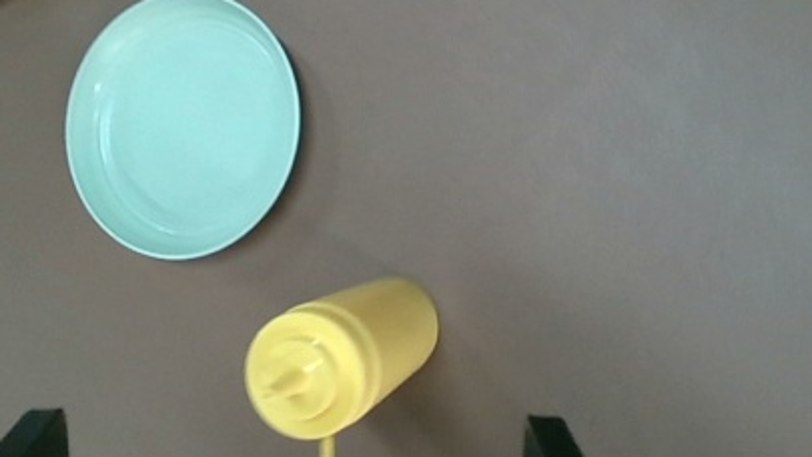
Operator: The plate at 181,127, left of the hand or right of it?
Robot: left
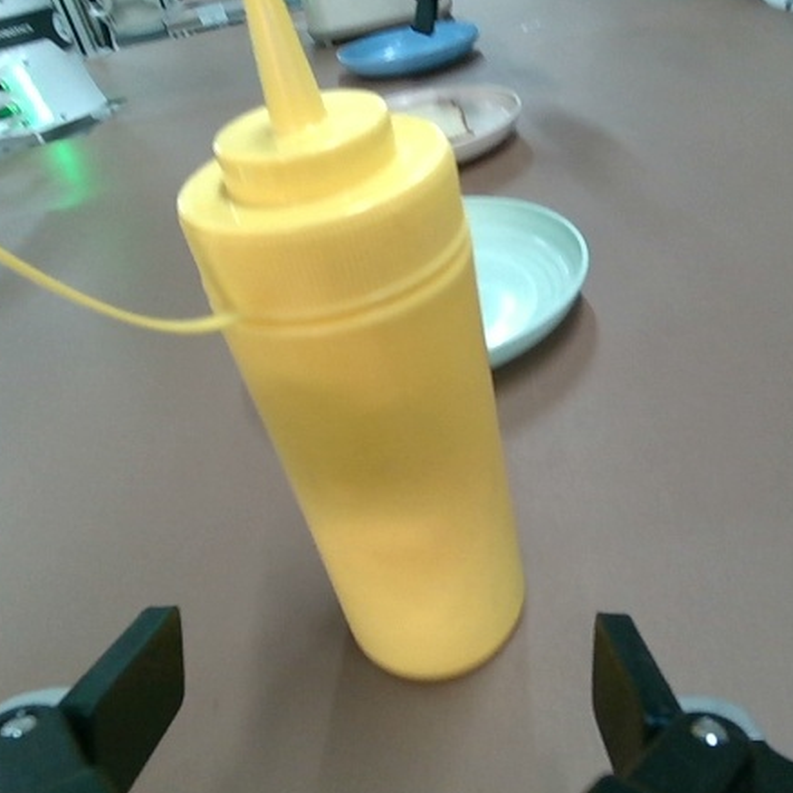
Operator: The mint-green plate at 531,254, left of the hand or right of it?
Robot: right
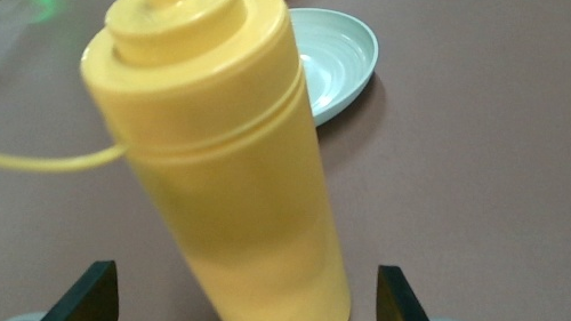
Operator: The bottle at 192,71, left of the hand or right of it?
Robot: left
